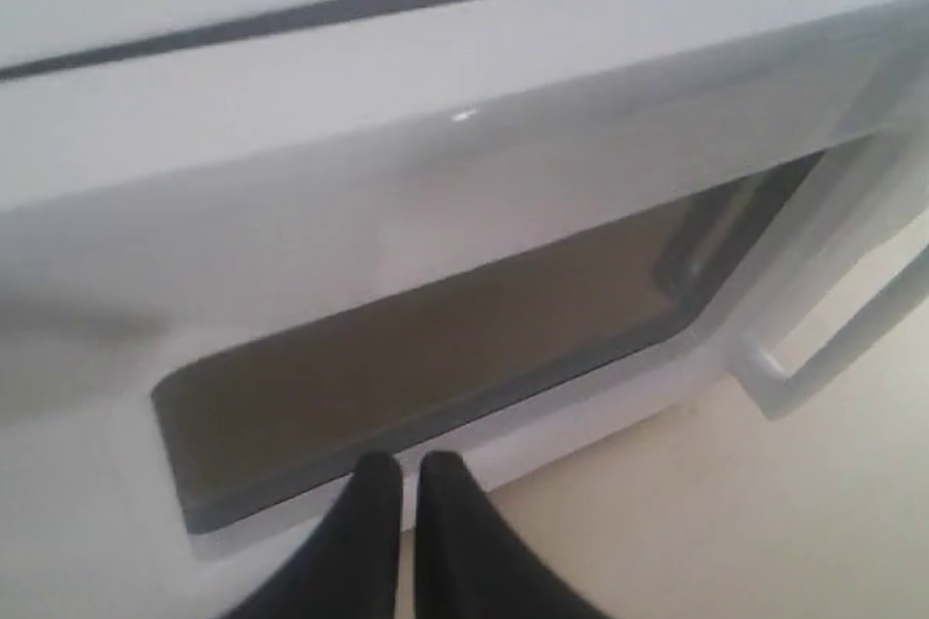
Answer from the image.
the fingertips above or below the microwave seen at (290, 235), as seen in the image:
below
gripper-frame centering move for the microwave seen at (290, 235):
left: 3 cm; up: 4 cm
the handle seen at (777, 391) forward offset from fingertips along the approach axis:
22 cm
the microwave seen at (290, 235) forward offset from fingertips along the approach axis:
4 cm
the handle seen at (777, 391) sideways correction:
right: 16 cm
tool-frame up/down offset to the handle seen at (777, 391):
down: 8 cm
